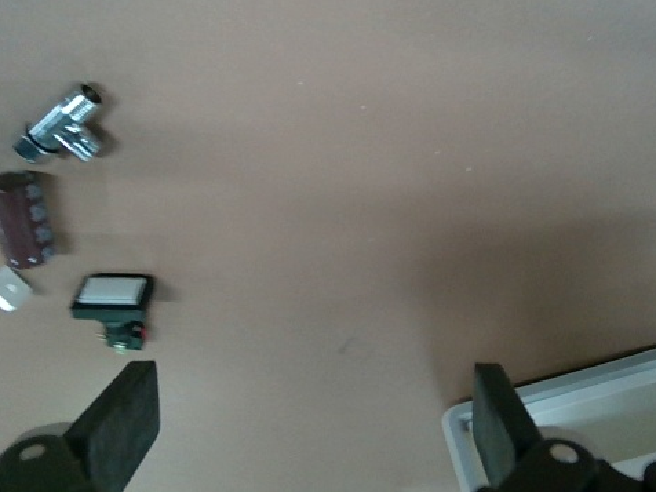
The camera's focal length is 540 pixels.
Q1. how much to move the arm left or right and up or down so it lines up with the metal fitting
[a] right 16.3cm; down 8.8cm
[b] left 16.3cm; down 8.8cm
[c] left 16.3cm; up 8.8cm
[d] right 16.3cm; up 8.8cm
A1. c

Q2. Tell me the horizontal and vertical moves to align the end effector with the brown cylinder.
[a] right 20.4cm; down 2.7cm
[b] left 20.4cm; up 2.7cm
[c] left 20.4cm; down 2.7cm
[d] right 20.4cm; up 2.7cm
A2. b

Q3. Say how far the tool tip is from the small switch.
[a] 56.3cm
[b] 123.0cm
[c] 25.8cm
A3. c

Q4. How far does the hand have to reach forward to get level with the brown cylinder?
[a] 8.3cm
[b] 18.2cm
A4. b

Q5. how far do the fingers have to go forward to get to the metal fitting
[a] 16.5cm
[b] 48.3cm
[c] 82.6cm
[d] 28.3cm
A5. a

